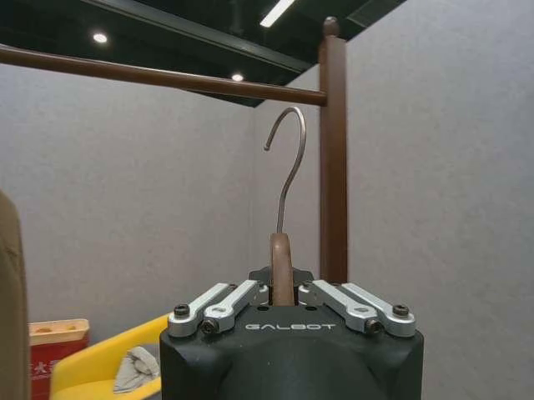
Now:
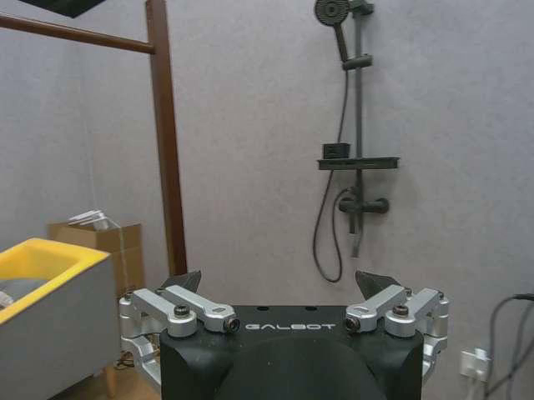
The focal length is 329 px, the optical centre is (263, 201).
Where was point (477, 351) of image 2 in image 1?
out of view
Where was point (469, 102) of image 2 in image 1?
out of view
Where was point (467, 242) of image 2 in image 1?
out of view
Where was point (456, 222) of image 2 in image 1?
out of view
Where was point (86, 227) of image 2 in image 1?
hidden
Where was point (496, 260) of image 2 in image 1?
out of view
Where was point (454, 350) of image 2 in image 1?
out of view
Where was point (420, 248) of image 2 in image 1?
out of view
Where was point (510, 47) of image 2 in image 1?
out of view
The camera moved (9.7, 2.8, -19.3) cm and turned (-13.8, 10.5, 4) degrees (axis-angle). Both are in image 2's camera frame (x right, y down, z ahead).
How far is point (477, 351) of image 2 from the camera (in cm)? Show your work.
Same point in image 1: out of view, so can't triangulate
Depth ≈ 112.3 cm
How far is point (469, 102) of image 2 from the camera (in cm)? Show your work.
Same point in image 1: out of view, so can't triangulate
Depth ≈ 105.4 cm
